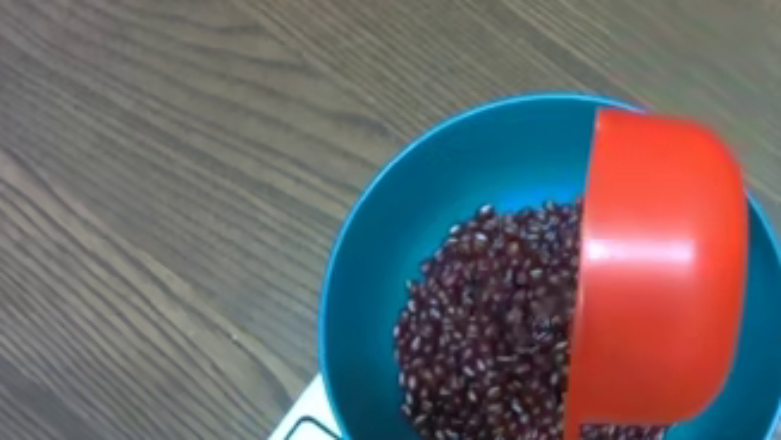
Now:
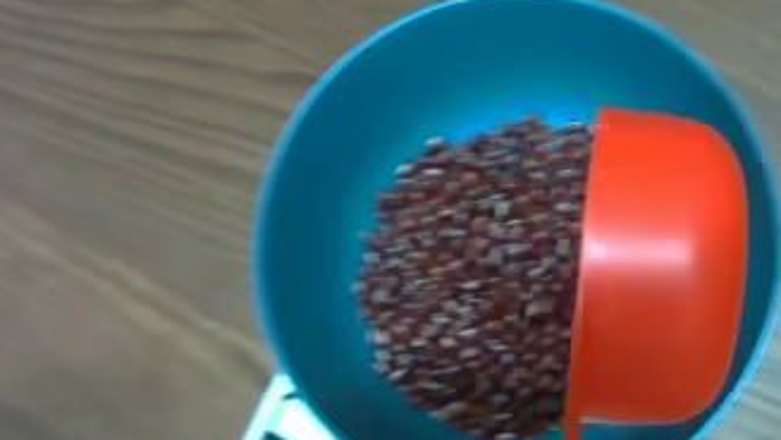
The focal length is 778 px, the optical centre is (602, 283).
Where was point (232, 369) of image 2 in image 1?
[257, 383]
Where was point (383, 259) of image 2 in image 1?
[422, 309]
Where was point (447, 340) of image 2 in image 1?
[471, 394]
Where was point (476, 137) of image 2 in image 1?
[524, 211]
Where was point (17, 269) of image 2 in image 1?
[64, 254]
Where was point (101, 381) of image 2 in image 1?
[126, 374]
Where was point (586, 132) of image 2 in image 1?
hidden
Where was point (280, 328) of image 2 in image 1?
[333, 365]
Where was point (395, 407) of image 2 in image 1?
out of view
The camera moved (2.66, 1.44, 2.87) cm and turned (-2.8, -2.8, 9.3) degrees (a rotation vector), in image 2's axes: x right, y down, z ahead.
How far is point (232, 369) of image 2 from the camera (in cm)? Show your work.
Same point in image 1: (257, 383)
Lens distortion: small
With the camera's turn undone = (257, 383) rotated by (2.8, 2.8, -9.3) degrees = (320, 393)
Disparity in x = 320 - 232 = 88 px
Pixels from centre = 320 - 602 = -282 px
Depth = (focal length × move right - pixels from centre × move ahead) / disparity = (778 × 2.66 - (-282) × 2.87) / 88 = (2069.48 - (-809.34)) / 88 = 2878.82 / 88 = 32.7 cm
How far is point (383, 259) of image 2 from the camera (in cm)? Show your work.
Same point in image 1: (422, 309)
Lens distortion: small
With the camera's turn undone = (422, 309) rotated by (2.8, 2.8, -9.3) degrees = (465, 296)
Disparity in x = 465 - 383 = 82 px
Pixels from centre = 465 - 602 = -137 px
Depth = (focal length × move right - pixels from centre × move ahead) / disparity = (778 × 2.66 - (-137) × 2.87) / 82 = (2069.48 - (-393.19)) / 82 = 2462.67 / 82 = 30.0 cm
